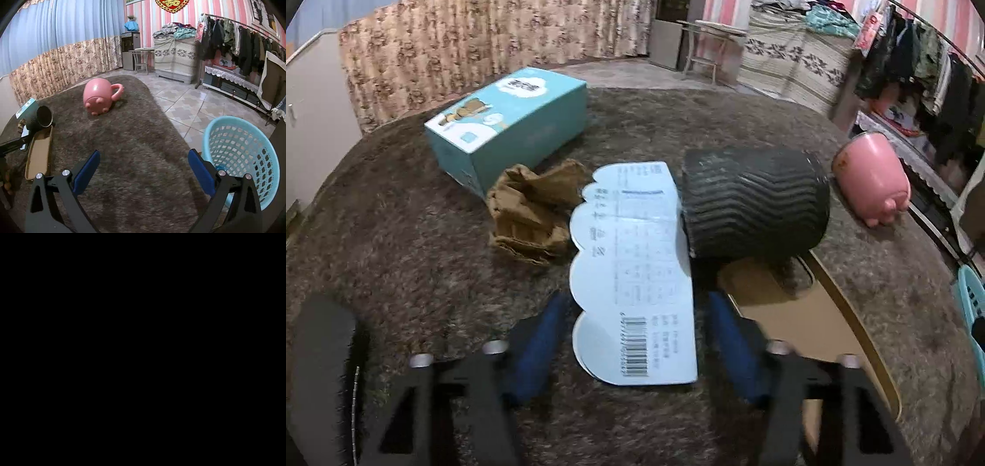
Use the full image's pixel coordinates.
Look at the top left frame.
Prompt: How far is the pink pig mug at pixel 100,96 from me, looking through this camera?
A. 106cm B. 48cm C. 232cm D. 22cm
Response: D

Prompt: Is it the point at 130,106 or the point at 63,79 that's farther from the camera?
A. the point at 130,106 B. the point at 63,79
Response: B

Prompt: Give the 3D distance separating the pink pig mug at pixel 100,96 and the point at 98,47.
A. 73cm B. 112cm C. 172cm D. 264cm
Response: D

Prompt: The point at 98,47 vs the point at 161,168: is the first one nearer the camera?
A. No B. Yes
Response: A

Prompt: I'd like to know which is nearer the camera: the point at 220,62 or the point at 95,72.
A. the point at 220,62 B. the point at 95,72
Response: A

